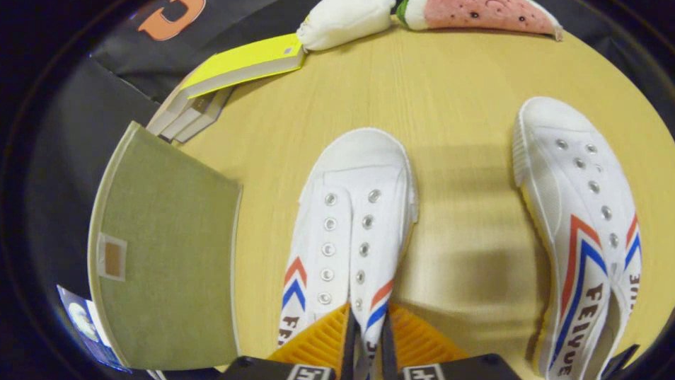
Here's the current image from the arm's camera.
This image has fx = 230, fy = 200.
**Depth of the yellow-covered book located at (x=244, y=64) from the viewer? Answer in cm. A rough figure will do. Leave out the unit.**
34

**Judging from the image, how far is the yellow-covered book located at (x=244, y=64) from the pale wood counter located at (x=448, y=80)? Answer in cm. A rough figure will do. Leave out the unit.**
35

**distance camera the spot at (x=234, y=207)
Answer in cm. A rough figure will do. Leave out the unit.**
26

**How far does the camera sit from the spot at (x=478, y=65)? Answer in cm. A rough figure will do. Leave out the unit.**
20

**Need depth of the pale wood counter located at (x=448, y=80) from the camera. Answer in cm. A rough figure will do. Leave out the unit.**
21

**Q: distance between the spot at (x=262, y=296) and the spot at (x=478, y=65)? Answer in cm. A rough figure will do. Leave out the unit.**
40

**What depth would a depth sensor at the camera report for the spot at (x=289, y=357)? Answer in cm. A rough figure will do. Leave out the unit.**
7

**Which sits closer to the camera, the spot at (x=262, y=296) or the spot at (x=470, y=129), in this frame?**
spot at (x=470, y=129)

